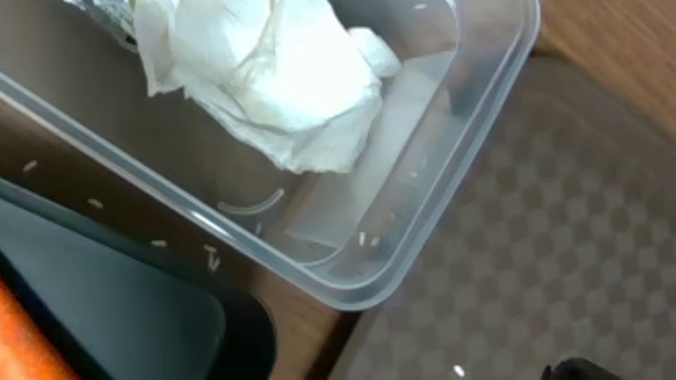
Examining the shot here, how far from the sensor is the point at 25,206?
0.837 ft

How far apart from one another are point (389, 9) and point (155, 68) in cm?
10.3

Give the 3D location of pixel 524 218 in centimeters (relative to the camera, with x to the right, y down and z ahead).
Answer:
(9.2, 1.4, 35.7)

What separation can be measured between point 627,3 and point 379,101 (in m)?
0.183

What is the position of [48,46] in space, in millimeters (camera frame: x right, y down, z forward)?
(-120, -60, 259)

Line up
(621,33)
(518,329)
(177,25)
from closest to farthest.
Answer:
(177,25), (518,329), (621,33)

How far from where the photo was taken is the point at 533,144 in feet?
1.177

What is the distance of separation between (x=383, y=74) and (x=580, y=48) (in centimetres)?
13.7

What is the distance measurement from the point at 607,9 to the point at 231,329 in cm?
26.4

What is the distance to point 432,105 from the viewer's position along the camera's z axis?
10.15 inches

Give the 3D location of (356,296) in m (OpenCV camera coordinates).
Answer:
(0.005, 0.033, 0.213)

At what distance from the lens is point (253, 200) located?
11.74 inches

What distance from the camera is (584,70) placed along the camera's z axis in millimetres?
375

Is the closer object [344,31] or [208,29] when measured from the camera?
[208,29]

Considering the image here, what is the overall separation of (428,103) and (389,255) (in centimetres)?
6.9

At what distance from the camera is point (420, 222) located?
0.744 feet

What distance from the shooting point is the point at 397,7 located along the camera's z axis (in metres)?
0.279

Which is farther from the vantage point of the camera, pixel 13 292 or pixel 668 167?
pixel 668 167

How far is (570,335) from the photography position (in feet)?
1.211

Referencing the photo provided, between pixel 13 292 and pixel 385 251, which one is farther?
pixel 13 292

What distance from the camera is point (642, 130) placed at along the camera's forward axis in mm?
386

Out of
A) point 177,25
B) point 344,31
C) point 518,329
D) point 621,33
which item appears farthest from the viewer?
point 621,33

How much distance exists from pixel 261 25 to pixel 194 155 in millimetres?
64
